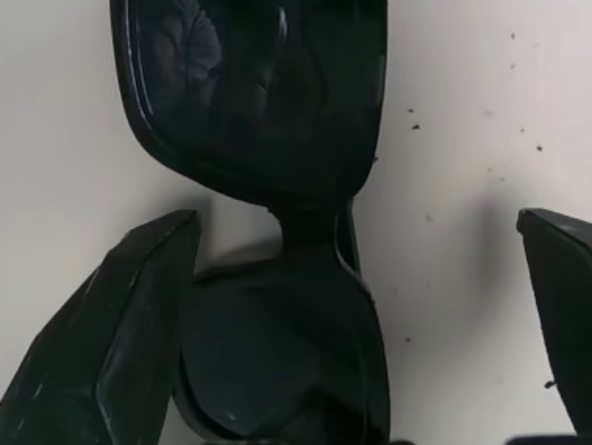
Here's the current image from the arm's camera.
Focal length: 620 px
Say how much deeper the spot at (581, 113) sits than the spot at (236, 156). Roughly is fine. 2 cm
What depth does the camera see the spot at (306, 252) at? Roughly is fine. 14 cm
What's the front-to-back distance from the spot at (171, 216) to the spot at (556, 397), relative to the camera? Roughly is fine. 7 cm
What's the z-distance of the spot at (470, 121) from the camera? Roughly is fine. 15 cm
